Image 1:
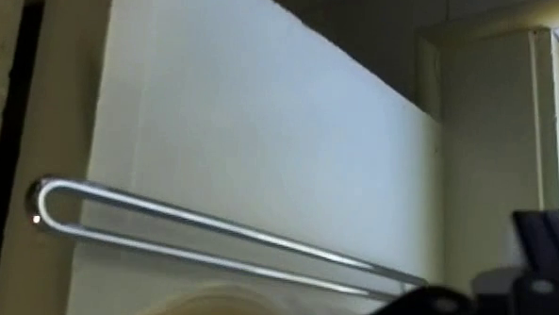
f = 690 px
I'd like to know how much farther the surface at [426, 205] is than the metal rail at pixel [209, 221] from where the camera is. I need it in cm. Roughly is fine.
21
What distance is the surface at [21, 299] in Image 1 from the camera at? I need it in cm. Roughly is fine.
28
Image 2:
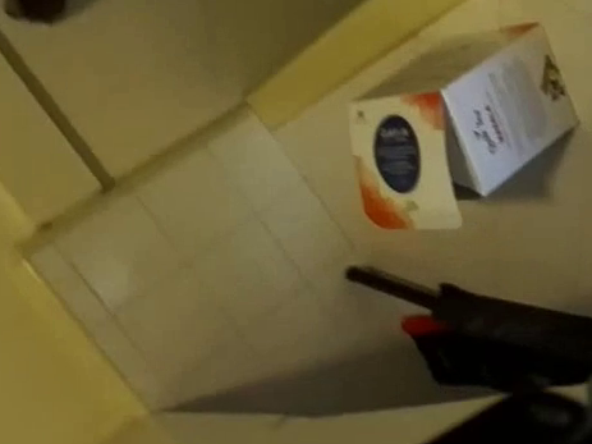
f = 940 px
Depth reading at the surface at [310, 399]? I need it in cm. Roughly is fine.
122
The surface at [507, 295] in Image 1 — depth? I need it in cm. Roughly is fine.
12
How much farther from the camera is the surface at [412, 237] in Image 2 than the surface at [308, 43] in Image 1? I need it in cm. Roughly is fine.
75
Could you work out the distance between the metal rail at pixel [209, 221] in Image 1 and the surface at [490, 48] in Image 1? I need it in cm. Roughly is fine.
34
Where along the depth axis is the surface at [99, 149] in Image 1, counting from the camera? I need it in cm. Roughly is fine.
29
